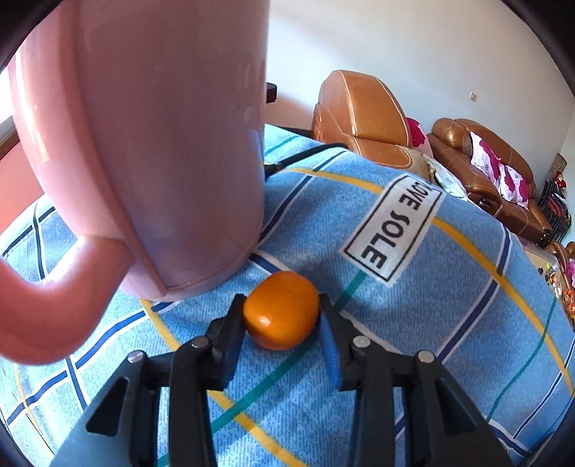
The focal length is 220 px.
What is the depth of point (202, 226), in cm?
9.3
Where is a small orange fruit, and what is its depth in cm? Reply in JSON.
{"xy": [281, 315], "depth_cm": 9.1}
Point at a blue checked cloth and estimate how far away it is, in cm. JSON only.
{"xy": [449, 295], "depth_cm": 8.8}
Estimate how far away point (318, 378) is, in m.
0.094
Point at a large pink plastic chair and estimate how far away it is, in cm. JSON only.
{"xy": [144, 144], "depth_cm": 5.1}
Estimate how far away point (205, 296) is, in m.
0.119
